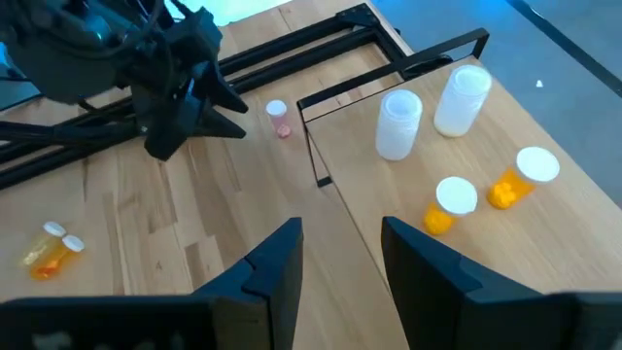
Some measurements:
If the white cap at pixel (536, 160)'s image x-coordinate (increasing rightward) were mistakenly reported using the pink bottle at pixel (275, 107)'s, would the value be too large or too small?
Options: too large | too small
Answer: too small
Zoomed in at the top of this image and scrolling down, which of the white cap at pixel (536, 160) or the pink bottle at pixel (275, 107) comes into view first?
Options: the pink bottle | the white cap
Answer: the pink bottle
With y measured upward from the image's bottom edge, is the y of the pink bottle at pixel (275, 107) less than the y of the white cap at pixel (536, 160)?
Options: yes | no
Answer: no
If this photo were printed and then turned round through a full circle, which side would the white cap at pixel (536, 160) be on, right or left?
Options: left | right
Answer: right
